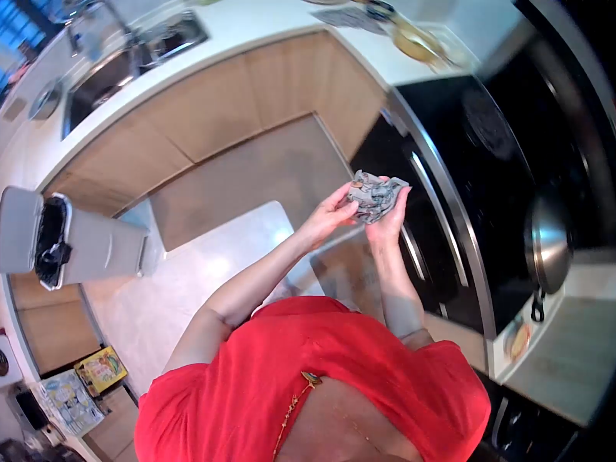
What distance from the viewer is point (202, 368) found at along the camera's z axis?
20.7cm

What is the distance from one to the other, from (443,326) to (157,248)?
1572mm

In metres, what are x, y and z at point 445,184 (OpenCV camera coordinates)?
(0.399, -0.130, 0.588)

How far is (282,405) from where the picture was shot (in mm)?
167

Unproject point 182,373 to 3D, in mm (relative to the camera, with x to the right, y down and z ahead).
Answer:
(-130, 155, 194)

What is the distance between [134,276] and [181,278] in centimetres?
39.0

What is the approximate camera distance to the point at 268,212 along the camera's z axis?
4.471 ft

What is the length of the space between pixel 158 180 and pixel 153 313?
0.853 meters

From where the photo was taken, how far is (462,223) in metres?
0.574

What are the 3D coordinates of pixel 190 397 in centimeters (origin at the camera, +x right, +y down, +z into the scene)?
(-10.4, 15.7, 15.9)

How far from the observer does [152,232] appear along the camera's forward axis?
4.001ft

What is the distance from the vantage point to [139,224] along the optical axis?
3.929 ft

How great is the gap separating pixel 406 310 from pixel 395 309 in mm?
22

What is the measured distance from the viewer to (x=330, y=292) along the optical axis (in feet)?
4.228

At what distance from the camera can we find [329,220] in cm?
38.6

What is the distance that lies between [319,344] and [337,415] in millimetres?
92

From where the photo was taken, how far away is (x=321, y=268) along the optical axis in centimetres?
128.5

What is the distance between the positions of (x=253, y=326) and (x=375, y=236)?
0.260 m

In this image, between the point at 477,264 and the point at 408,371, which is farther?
the point at 477,264
